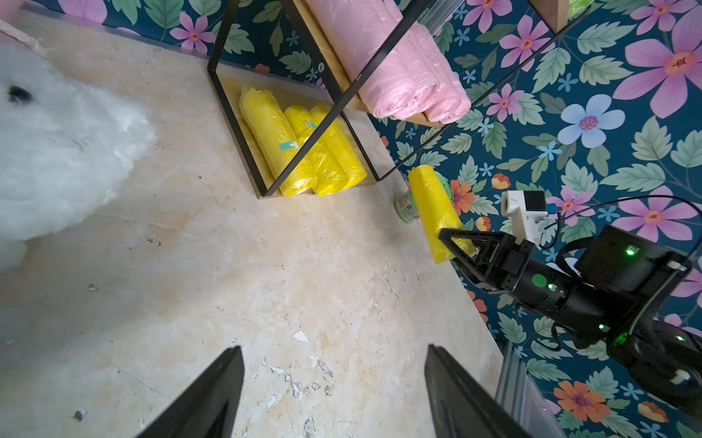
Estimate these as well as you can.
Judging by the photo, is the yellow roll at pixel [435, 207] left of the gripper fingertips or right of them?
Right.
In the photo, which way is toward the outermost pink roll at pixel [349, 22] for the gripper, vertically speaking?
Up.
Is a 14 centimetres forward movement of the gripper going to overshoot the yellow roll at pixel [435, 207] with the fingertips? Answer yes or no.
No.
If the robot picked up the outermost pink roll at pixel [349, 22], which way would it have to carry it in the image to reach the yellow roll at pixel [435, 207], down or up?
Down.
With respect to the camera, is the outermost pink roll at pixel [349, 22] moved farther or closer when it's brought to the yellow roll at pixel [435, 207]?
Farther.
